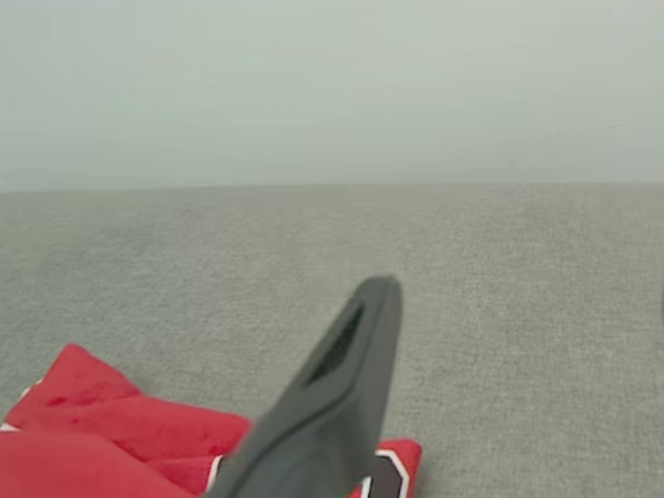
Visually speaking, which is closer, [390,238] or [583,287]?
[583,287]

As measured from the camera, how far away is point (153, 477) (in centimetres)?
28.1

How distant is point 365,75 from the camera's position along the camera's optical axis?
28.04 inches

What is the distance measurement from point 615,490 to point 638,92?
475 millimetres

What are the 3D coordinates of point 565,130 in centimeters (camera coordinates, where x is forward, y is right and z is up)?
(65.3, 23.6, 12.4)

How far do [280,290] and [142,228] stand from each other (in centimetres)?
17.5

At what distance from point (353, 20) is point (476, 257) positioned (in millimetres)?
366

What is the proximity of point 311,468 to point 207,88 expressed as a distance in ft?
2.477

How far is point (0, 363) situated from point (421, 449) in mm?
268

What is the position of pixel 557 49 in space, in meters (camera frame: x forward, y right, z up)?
(0.617, 0.214, 0.196)

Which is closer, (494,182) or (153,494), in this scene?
(153,494)

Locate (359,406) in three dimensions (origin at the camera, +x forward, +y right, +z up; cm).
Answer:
(8.7, 0.4, -2.0)

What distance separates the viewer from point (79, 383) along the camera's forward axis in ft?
1.196

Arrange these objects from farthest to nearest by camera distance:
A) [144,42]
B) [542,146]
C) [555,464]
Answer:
[144,42]
[542,146]
[555,464]

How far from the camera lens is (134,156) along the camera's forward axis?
2.906ft

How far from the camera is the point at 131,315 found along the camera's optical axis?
1.455ft

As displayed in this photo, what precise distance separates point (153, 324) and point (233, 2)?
421mm

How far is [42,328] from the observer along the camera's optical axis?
454 millimetres

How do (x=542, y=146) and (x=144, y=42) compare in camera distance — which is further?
(x=144, y=42)

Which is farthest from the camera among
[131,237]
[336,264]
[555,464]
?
[131,237]

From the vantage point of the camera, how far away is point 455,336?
350mm

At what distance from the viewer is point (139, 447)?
324 mm

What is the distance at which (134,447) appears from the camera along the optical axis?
325mm
